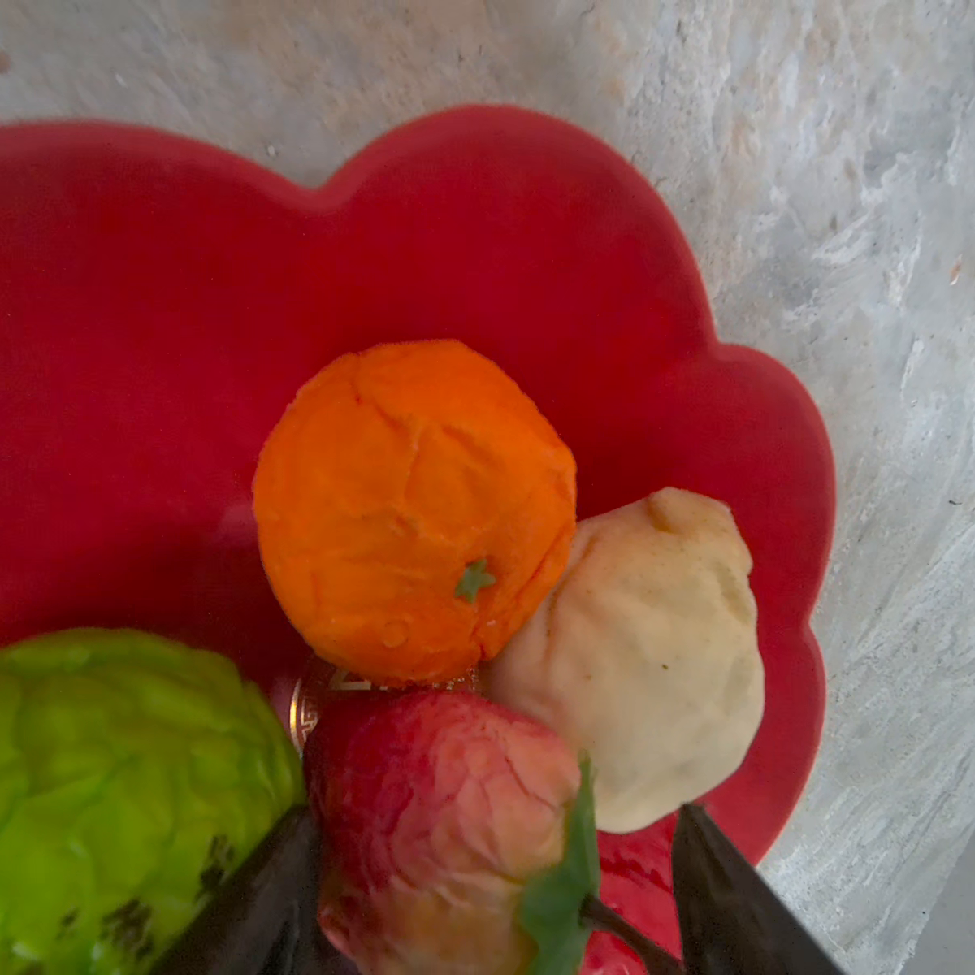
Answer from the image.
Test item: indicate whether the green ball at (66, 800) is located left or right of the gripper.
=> left
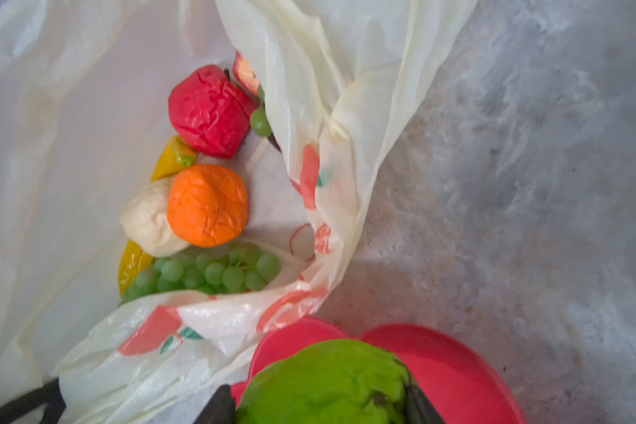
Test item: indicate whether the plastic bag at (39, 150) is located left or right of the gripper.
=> left
